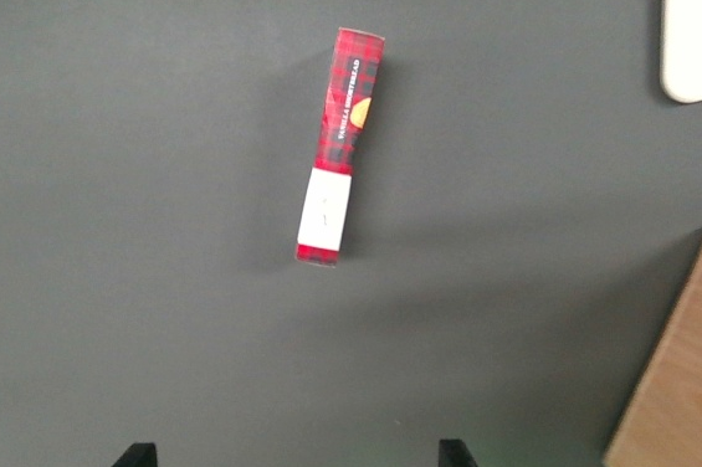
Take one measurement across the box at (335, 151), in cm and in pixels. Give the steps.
Actual span ≈ 20.8 cm
Endpoints: (312, 261), (362, 32)
Apparent span = √((362 - 312)² + (261 - 32)²) = 234 px
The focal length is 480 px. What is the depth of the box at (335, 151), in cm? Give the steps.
Distance from the camera = focal length × actual span / apparent span = 480 × 20.8 / 234 = 42.7 cm
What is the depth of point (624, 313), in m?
0.61
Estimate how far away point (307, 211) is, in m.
0.46
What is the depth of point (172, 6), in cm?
49.1
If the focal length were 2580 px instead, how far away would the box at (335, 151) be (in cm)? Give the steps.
Distance from the camera = focal length × actual span / apparent span = 2580 × 20.8 / 234 = 229.3 cm
